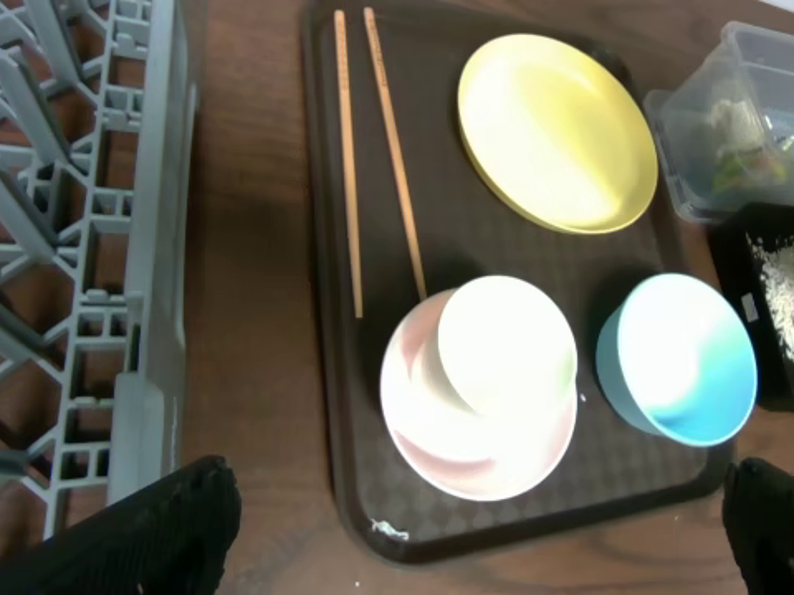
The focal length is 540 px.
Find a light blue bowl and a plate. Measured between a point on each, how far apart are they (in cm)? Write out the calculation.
Light blue bowl: pixel (677, 361), depth ≈ 41.3 cm
Plate: pixel (551, 123), depth ≈ 45.0 cm
Difference across the image ≈ 21.6 cm
Depth difference = 45.0 − 41.3 = 3.7 cm
Straight-line distance = √(difference across the image² + depth difference²) = √(21.6² + 3.7²) = 21.9 cm
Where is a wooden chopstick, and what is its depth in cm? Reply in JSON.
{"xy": [391, 126], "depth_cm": 38.5}
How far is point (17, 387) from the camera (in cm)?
25.4
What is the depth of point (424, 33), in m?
0.43
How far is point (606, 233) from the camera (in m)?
0.44
